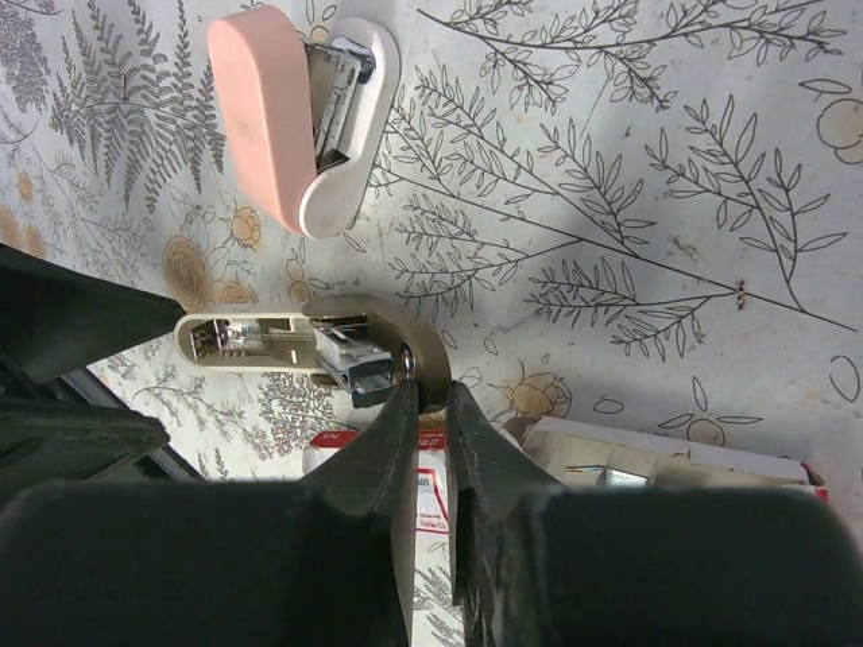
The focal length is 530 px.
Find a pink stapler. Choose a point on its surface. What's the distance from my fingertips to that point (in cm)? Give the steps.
Where the fingertips would meet: at (433, 395), depth ~ 14.9 cm
Pink stapler: at (304, 101), depth ~ 14.0 cm
Forward = object depth - fingertip depth = 14.0 - 14.9 = -0.9 cm
Right of the fingertips ~ -3.5 cm
Down from the fingertips ~ -7.9 cm
Distance = sqrt(forward**2 + right**2 + down**2) = sqrt((-0.9)**2 + (-3.5)**2 + (-7.9)**2) = 8.7 cm
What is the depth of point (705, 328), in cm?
13.0
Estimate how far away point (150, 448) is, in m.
0.181
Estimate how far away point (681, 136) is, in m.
0.122
